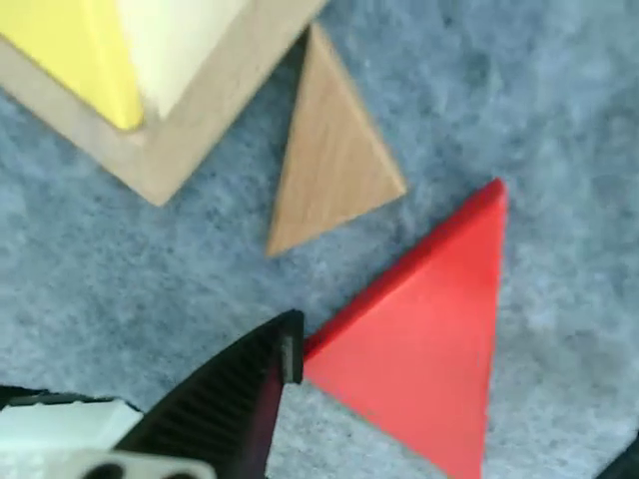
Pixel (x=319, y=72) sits 7.9 centimetres from the camera.
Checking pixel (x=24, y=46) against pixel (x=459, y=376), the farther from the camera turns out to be pixel (x=459, y=376).
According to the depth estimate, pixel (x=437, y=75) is 8.2 centimetres from the camera.
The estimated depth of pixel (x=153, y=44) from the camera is 8.3 centimetres.
